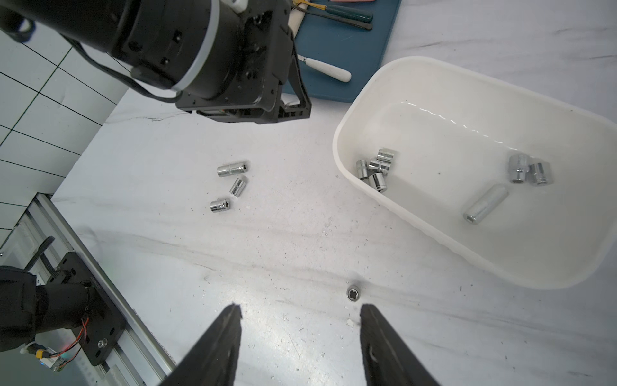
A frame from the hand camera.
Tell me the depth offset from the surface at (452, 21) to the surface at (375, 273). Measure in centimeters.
-6.6 centimeters
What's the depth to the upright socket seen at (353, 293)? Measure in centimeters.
24.9 centimeters
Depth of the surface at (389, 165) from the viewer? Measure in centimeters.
28.5 centimeters
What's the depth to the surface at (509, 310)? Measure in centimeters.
22.5 centimeters
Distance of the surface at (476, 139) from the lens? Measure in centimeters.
27.4 centimeters
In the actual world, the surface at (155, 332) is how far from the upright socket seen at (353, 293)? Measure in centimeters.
30.1 centimeters
